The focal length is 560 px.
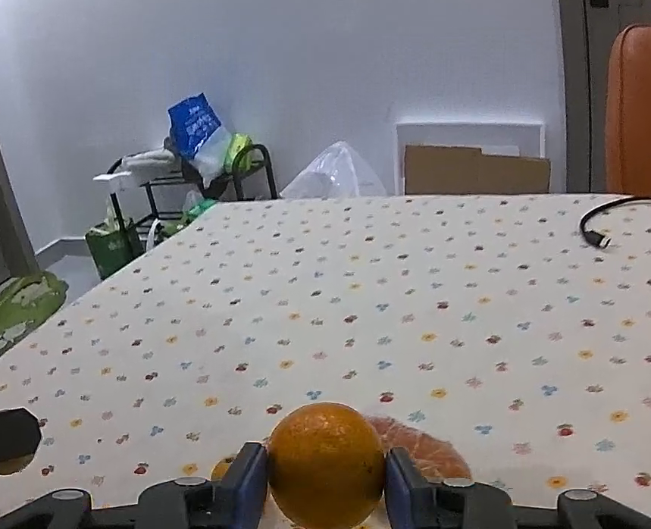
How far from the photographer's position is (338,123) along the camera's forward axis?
72.40 inches

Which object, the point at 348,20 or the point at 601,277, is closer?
the point at 601,277

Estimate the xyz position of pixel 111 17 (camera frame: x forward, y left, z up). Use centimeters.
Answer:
(200.5, 84.9, 100.5)

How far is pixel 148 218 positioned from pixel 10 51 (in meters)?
1.158

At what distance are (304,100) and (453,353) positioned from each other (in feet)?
5.478

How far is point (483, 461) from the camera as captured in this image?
22.4 cm

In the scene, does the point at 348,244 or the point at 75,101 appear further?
the point at 75,101

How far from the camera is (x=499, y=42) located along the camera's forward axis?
4.971ft

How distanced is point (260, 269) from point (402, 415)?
21.0cm

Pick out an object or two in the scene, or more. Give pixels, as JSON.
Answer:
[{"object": "small yellow fruit", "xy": [224, 467]}, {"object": "bagged peeled citrus", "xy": [424, 451]}]

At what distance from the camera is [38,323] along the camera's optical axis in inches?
83.52

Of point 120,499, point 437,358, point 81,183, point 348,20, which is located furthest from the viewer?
point 81,183

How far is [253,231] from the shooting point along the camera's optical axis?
0.517 m

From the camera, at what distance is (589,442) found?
0.721 ft

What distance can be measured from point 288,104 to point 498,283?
164.2 centimetres

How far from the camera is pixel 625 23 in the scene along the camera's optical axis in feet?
4.330

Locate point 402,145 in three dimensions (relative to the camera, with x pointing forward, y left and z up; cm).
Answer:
(174.8, -24.1, 37.8)

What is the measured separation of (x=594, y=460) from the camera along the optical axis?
0.210 metres
